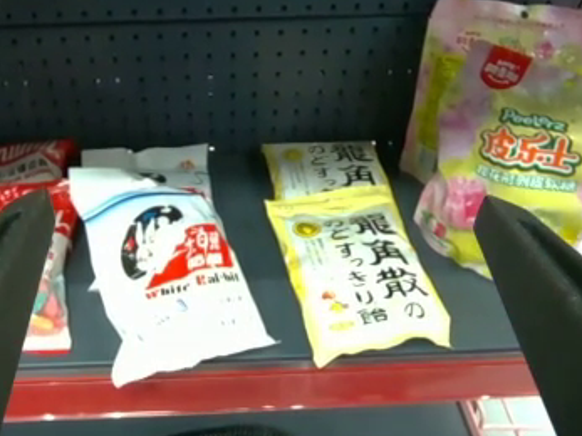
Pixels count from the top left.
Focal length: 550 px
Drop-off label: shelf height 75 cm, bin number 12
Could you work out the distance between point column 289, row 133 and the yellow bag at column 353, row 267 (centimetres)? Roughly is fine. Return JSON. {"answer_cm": 20}
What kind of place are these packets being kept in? They are on a dark store-style shelf with a perforated back panel.
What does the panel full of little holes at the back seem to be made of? Dark painted metal, it seems
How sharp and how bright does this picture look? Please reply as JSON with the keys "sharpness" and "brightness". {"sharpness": "slightly soft", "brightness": "well lit"}
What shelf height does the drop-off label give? The label gives a shelf height of 75 cm.
